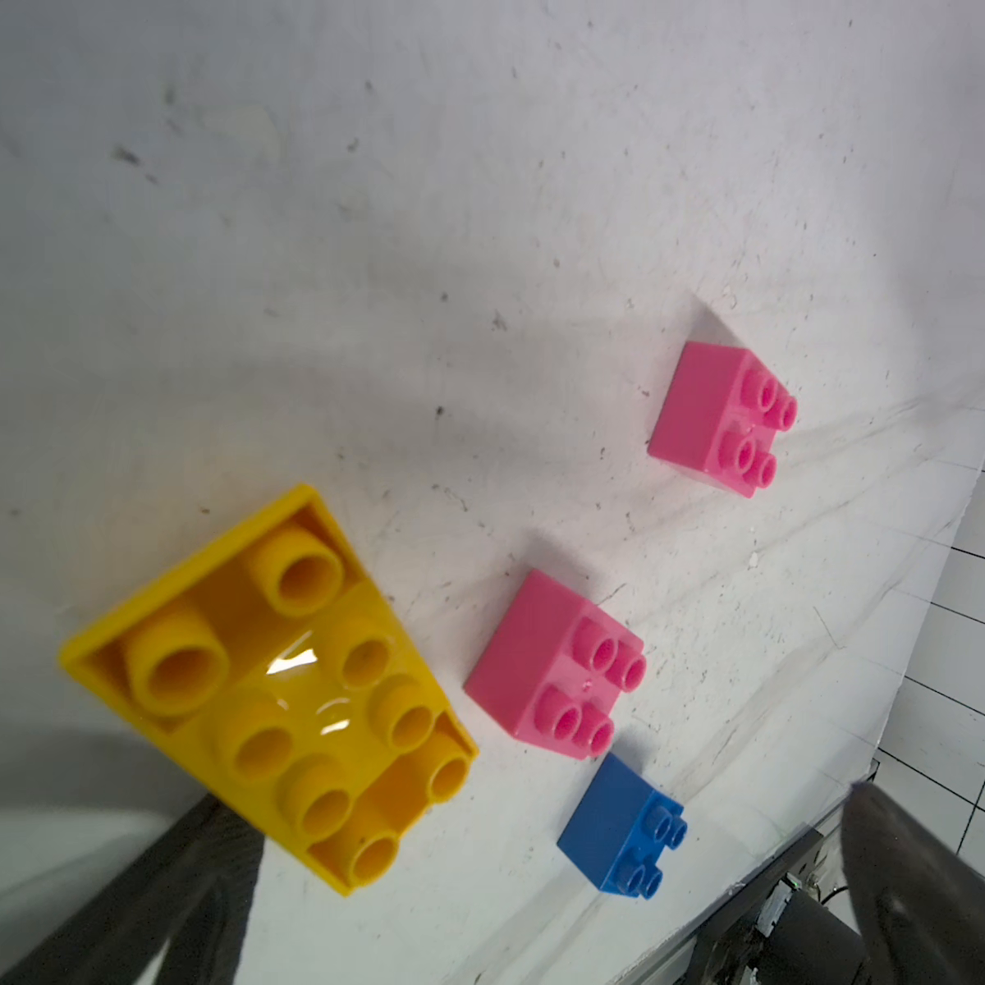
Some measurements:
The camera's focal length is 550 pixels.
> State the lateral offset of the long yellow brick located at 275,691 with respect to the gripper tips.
left: 3.7 cm
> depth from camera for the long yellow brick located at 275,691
about 7.3 cm
